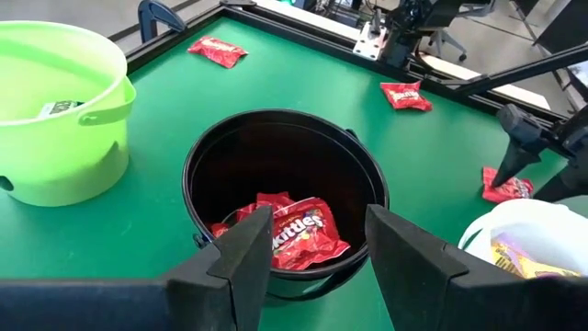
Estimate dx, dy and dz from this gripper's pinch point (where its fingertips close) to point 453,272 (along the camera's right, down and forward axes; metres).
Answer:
(0.022, 0.002, -0.049)

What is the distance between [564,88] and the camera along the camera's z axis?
2878 mm

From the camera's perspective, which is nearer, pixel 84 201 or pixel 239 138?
pixel 239 138

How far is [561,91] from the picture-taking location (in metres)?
2.82

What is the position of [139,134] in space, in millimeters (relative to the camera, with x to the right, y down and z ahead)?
(-190, -40, 360)

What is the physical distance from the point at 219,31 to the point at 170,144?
319mm

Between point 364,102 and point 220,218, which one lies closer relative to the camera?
point 220,218

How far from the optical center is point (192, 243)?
0.28 m

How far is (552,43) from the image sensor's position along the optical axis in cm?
321.7

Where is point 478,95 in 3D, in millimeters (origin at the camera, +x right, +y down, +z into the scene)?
(357, -143, 579)

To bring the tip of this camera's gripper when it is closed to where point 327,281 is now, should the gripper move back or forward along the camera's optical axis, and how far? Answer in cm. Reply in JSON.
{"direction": "forward", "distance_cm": 8.8}

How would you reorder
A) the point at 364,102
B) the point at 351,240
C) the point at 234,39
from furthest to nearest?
the point at 234,39 > the point at 364,102 > the point at 351,240

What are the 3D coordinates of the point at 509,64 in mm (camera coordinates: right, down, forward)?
(2166, -1046, 2987)

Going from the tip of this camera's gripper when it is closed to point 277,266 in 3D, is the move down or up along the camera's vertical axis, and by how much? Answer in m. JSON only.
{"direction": "down", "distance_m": 0.055}

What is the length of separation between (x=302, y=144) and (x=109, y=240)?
19.6 cm

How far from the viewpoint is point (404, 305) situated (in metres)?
0.08

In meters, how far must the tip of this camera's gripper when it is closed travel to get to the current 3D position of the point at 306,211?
0.15

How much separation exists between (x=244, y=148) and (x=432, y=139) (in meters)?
0.34

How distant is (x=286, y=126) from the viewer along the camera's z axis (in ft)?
0.86

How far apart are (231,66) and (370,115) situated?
24.6 cm

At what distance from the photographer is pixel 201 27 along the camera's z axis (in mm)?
563

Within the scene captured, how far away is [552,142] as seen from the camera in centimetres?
34.9

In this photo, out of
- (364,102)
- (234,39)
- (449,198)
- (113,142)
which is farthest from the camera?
(234,39)

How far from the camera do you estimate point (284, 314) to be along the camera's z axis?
0.26 m

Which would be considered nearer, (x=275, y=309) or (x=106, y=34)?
(x=275, y=309)

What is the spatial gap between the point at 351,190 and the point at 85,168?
23.3cm

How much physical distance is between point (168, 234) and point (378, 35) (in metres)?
0.61
